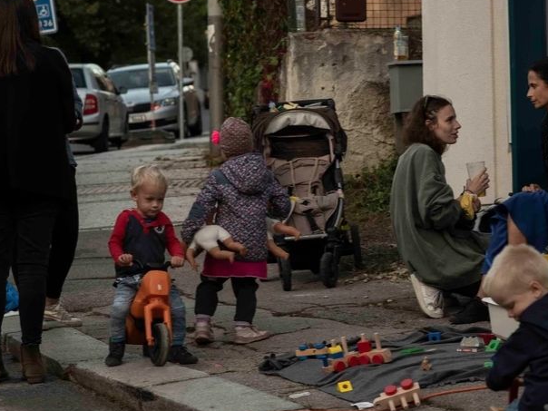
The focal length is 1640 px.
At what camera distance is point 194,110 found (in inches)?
1482

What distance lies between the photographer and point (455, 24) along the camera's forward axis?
12064 millimetres

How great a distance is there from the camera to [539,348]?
17.8 feet

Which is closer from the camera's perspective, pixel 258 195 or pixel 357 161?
pixel 258 195

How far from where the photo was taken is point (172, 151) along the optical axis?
2612cm

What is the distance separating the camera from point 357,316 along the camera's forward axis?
10.2 m

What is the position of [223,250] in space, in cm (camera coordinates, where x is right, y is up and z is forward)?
(-28, -25, 918)

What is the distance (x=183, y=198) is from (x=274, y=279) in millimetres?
5168

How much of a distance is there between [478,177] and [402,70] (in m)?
4.93

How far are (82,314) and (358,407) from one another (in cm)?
382

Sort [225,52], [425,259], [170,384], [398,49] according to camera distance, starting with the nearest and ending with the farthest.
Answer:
1. [170,384]
2. [425,259]
3. [398,49]
4. [225,52]

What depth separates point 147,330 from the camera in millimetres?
8498

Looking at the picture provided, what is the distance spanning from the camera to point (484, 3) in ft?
38.5

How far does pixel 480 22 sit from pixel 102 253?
4.24 metres

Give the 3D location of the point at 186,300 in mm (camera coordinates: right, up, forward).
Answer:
(-602, -656, 11375)

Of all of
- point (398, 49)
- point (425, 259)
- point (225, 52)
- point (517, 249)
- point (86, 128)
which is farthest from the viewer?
point (86, 128)

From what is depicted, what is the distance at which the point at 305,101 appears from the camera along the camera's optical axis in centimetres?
1292

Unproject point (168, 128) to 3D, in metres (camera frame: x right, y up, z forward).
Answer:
(-2.32, 1.69, 36.10)

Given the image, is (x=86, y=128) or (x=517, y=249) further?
(x=86, y=128)

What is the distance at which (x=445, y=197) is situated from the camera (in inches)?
403

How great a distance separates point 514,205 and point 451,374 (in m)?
2.22

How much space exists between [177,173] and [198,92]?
1963cm
